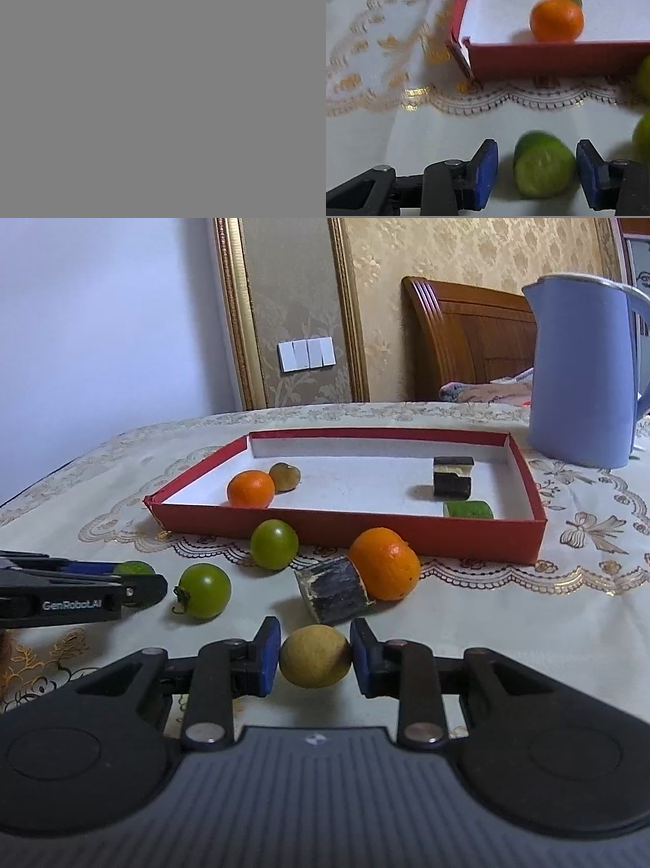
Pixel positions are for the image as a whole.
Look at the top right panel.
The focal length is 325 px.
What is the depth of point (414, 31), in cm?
28.1
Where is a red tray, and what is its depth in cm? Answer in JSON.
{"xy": [627, 59], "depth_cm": 22.0}
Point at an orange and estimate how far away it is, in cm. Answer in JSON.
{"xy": [556, 20], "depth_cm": 24.8}
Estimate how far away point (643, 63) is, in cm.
20.9
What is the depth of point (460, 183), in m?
0.097
